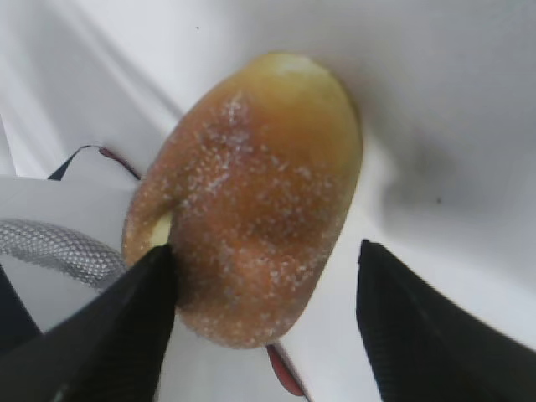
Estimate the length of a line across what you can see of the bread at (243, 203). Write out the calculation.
True size ≈ 8.6 cm
Opposite edges: (184, 322), (314, 62)
Size in the image = sqrt((314 - 184)^2 + (322 - 62)^2) = 291 px
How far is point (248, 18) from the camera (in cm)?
13.7
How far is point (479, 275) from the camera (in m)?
0.126
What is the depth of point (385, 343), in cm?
9.9
